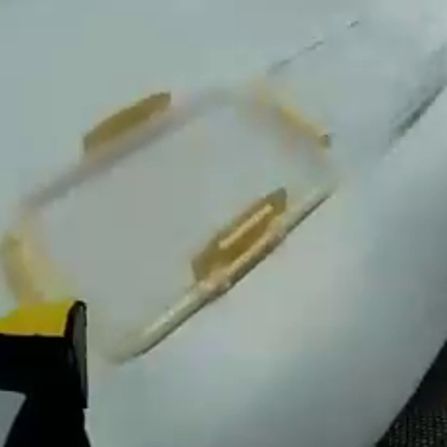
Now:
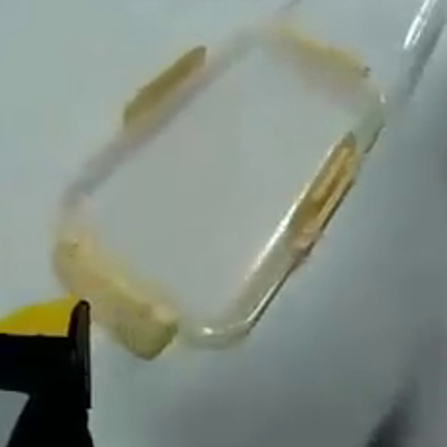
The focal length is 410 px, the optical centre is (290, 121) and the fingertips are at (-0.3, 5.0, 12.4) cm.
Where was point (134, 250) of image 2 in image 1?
[67, 261]
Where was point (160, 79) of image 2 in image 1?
[120, 116]
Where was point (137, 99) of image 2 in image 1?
[96, 130]
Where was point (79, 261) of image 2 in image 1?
[18, 259]
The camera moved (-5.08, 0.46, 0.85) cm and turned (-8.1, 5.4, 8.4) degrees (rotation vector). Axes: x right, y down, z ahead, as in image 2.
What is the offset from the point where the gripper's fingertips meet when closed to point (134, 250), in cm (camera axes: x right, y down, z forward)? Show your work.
Same point in image 1: (67, 261)
Lens distortion: too large to triangulate
Depth ≈ 17.0 cm
Right of the camera ≈ -7.1 cm
Down from the camera ≈ 5.9 cm
Offset = (right, down, depth) - fingertips = (-7.1, 5.9, 17.0) - (-0.3, 5.0, 12.4) = (-6.8, 0.9, 4.6) cm
If I closed now, would that point be between the fingertips? no
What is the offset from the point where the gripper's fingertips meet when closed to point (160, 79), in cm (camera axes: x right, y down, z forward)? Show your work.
Same point in image 1: (120, 116)
Lens distortion: too large to triangulate
Depth ≈ 19.3 cm
Right of the camera ≈ -6.4 cm
Down from the camera ≈ -2.0 cm
Offset = (right, down, depth) - fingertips = (-6.4, -2.0, 19.3) - (-0.3, 5.0, 12.4) = (-6.1, -7.0, 6.9) cm
If I closed now, would that point be between the fingertips? no
